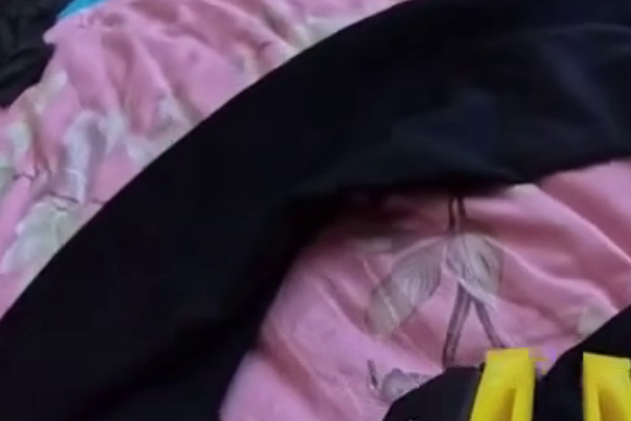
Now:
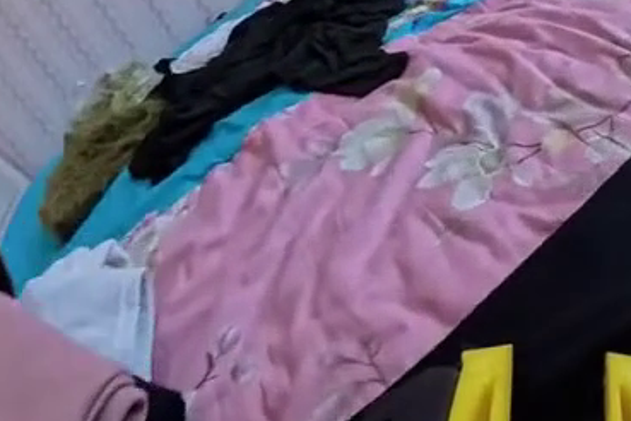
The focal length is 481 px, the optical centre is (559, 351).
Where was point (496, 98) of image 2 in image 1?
[104, 118]
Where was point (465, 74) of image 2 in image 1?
[87, 80]
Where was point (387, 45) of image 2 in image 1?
[53, 28]
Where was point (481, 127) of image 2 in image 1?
[72, 170]
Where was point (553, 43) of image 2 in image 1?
[193, 26]
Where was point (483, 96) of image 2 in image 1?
[90, 117]
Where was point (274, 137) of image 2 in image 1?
out of view
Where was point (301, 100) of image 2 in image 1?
out of view
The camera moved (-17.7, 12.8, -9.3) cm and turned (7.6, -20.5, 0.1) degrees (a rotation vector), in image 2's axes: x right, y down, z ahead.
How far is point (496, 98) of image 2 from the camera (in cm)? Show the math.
Same point in image 1: (104, 118)
Lens distortion: too large to triangulate
Estimated depth ~ 46.5 cm
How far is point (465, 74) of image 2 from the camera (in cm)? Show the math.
Same point in image 1: (87, 80)
Lens distortion: too large to triangulate
Estimated depth ~ 49.1 cm
